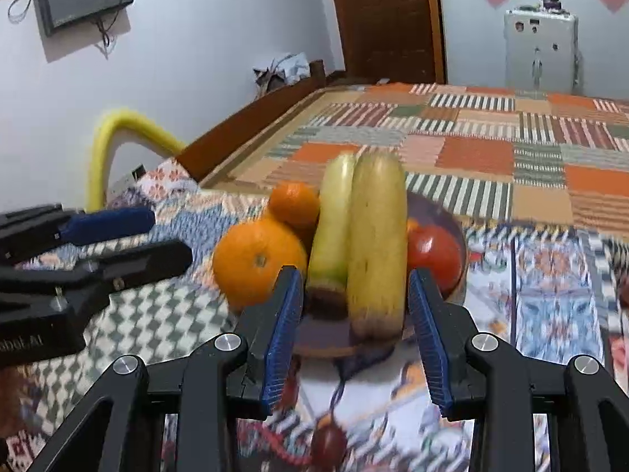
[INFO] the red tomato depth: 9 in.
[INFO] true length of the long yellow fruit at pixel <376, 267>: 5 in.
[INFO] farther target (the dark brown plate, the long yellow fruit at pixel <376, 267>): The dark brown plate.
